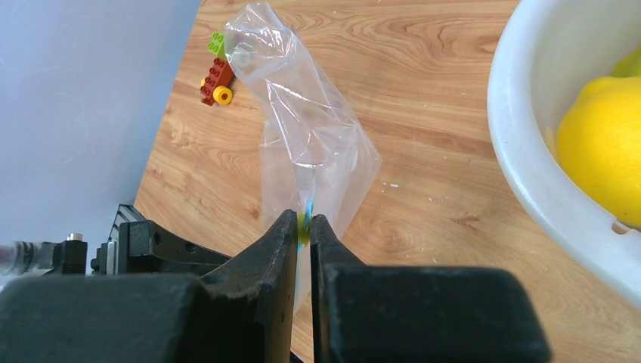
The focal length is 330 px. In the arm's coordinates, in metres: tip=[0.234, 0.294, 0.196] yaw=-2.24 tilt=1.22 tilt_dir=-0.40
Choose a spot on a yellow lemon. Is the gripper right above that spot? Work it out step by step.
Yellow lemon: at (599, 128)
Spot straight below the gripper: (431, 240)
Error right in the picture ≈ 0.119 m
Error up in the picture ≈ 0.047 m
Picture right, in the arm's axes = (cos(yaw), sin(yaw)) = (cos(-2.24), sin(-2.24)) = (-0.620, -0.784)
Picture up, in the arm's axes = (-sin(yaw), cos(yaw)) = (0.784, -0.620)
Move = error right × picture right + error up × picture up = 0.119 × (-0.620, -0.784) + 0.047 × (0.784, -0.620) = (-0.037, -0.122) m
Goal = tip + move = (0.234, 0.294) + (-0.037, -0.122) = (0.197, 0.172) m
Length of the move = √((-0.037)² + (-0.122)²) = 0.127 m
Lined up (within 0.02 m)? 0.127 ≥ 0.02, so no
